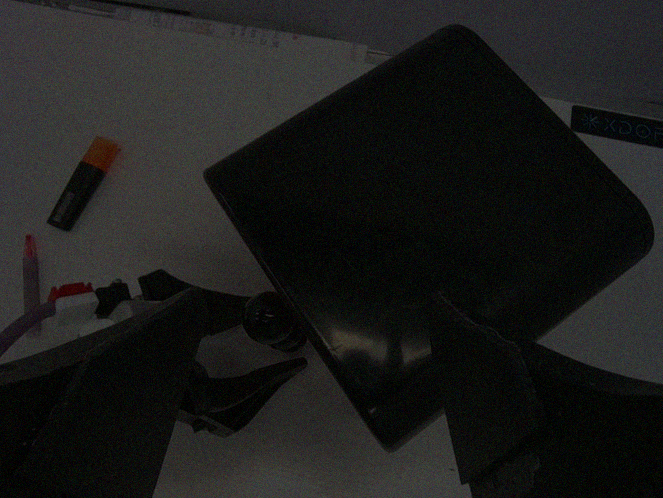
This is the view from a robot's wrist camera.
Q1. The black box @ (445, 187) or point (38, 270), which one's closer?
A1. the black box @ (445, 187)

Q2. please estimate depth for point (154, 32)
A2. 48.3cm

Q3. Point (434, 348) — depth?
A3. 14.3cm

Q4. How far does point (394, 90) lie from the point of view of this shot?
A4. 24.0cm

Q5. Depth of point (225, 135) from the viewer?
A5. 44.4cm

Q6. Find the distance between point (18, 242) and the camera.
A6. 41.4cm

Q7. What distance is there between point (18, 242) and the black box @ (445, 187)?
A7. 43.3cm

